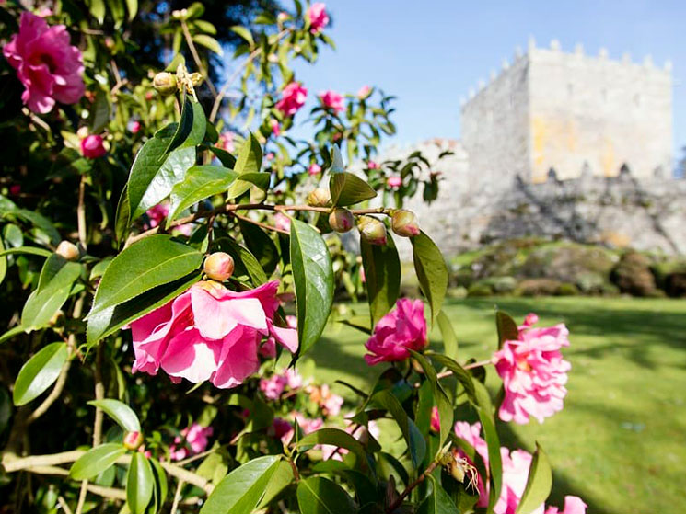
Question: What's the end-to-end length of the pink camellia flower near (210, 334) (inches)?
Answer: 3.7

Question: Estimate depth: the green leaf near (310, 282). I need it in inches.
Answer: 15.3

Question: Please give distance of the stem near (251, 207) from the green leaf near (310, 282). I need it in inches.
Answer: 2.7

